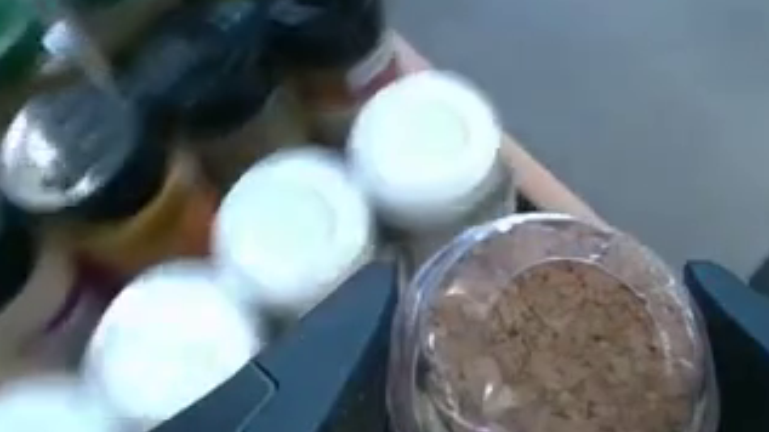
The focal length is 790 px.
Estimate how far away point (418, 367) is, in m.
0.090
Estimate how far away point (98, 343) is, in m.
0.211
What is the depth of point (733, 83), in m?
1.365
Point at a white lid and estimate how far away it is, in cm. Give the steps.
Position in the image: (294, 217)
Opposite edges: (242, 279), (347, 175)
Span in the image = √((347 - 242)² + (279 - 175)²) = 148 px
Actual span ≈ 4.2 cm
Depth = focal length × actual span / span in the image = 790 × 4.2 / 148 = 22.4 cm
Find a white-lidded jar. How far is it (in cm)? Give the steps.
Position in the image: (175, 338)
Opposite edges: (102, 392), (235, 286)
Span in the image = √((235 - 102)² + (392 - 286)²) = 170 px
Actual span ≈ 4.3 cm
Depth = focal length × actual span / span in the image = 790 × 4.3 / 170 = 20.0 cm
